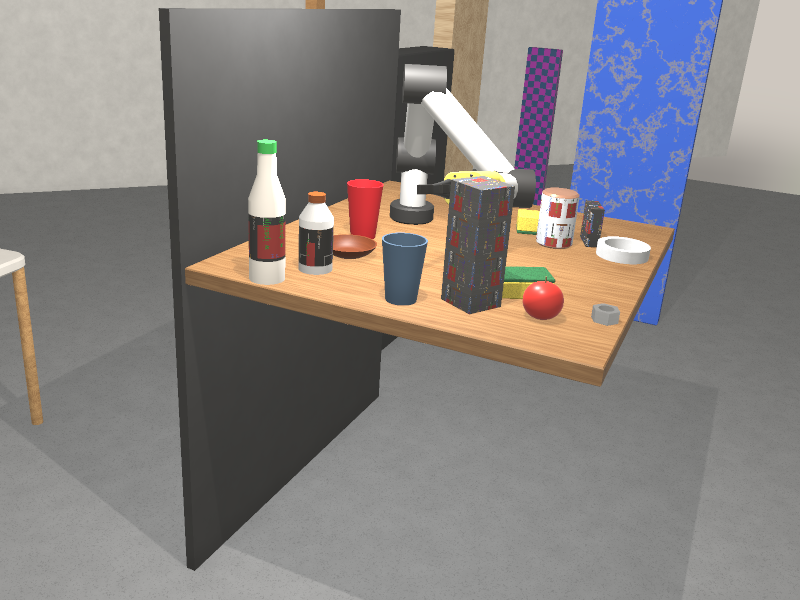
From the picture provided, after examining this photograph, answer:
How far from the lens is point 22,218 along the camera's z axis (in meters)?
3.664

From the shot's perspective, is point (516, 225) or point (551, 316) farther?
point (516, 225)

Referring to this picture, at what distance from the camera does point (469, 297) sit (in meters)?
1.222

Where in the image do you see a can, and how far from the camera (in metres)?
(557, 218), 1.550 metres

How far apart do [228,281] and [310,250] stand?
14.7 cm

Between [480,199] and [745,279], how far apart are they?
2.718 metres

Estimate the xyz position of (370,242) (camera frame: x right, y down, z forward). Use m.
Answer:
(-0.056, -0.109, 1.481)

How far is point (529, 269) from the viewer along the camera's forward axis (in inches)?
52.71

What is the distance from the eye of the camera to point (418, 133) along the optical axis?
1575 mm

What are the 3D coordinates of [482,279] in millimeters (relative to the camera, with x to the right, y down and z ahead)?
(128, -32, 1220)

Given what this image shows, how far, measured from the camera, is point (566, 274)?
4.712 ft

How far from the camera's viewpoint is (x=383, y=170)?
199.5 centimetres

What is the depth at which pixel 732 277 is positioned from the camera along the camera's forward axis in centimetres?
349.6

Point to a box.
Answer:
(477, 243)

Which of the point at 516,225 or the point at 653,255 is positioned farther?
the point at 516,225

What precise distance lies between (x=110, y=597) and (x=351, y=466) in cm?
64.5

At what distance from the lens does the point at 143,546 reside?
5.362ft

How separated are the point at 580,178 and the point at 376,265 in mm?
1651
